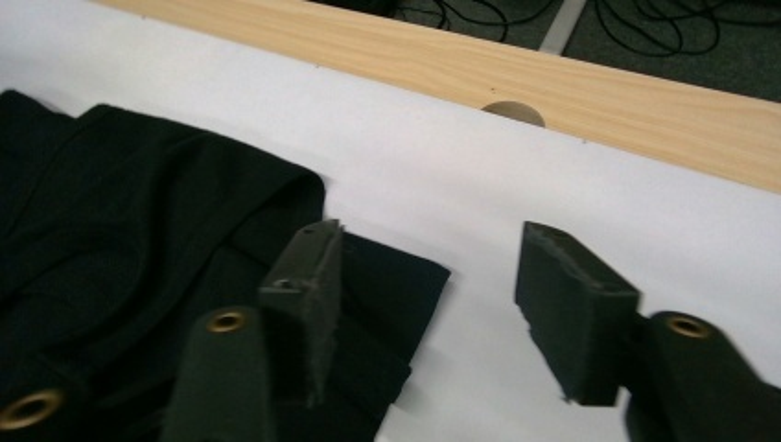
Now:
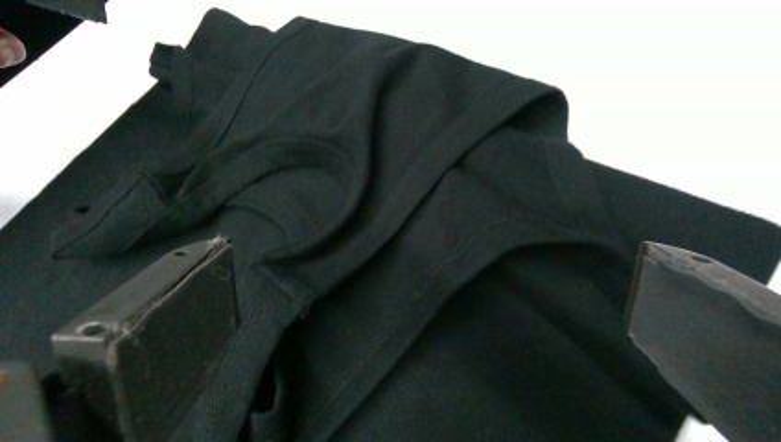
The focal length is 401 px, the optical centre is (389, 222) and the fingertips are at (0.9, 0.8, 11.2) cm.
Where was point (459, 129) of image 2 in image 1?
[228, 212]
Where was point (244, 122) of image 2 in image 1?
[37, 211]
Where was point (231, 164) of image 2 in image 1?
[23, 254]
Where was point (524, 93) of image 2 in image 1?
[282, 178]
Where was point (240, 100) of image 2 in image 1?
[32, 190]
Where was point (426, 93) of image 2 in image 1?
[203, 181]
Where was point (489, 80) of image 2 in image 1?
[256, 167]
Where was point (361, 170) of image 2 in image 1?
[145, 253]
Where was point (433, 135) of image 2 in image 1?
[207, 218]
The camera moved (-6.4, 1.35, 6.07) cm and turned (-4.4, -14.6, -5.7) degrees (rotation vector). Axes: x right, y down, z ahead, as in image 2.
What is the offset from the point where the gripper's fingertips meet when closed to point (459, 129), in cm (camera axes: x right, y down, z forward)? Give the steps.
Same point in image 1: (228, 212)
Lens distortion: small
Corrected for the turn = (228, 212) rotated by (4.4, 14.6, 5.7) degrees = (340, 172)
Disparity in x = 340 - 459 = -119 px
Pixels from centre = 340 - 389 = -49 px
Depth = (focal length * move right - pixels from centre * move ahead) / disparity = (401 * (-6.4) - (-49) * 6.07) / (-119) = (-2566.4 - (-297.43)) / (-119) = -2268.97 / (-119) = 19.1 cm
Right of the camera = (x - centre x) * depth / focal length = (459 - 389) * 19.1 / 401 = 3.3 cm
Down from the camera = (y - centre y) * depth / focal length = (129 - 222) * 19.1 / 401 = -4.4 cm
From the fingertips = (right, down, depth) - fingertips = (3.3, -4.4, 19.1) - (0.9, 0.8, 11.2) = (2.4, -5.2, 7.9) cm
Would the fingertips close on that exact spot? no
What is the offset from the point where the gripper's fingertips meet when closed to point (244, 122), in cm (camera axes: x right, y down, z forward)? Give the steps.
Same point in image 1: (37, 211)
Lens distortion: small
Corrected for the turn = (37, 211) rotated by (4.4, 14.6, 5.7) degrees = (189, 159)
Disparity in x = 189 - 244 = -55 px
Pixels from centre = 189 - 389 = -200 px
Depth = (focal length * move right - pixels from centre * move ahead) / disparity = (401 * (-6.4) - (-200) * 6.07) / (-55) = (-2566.4 - (-1214)) / (-55) = -1352.4 / (-55) = 24.6 cm
Right of the camera = (x - centre x) * depth / focal length = (244 - 389) * 24.6 / 401 = -8.9 cm
Down from the camera = (y - centre y) * depth / focal length = (122 - 222) * 24.6 / 401 = -6.1 cm
From the fingertips = (right, down, depth) - fingertips = (-8.9, -6.1, 24.6) - (0.9, 0.8, 11.2) = (-9.8, -6.9, 13.4) cm
Would the fingertips close on that exact spot? no
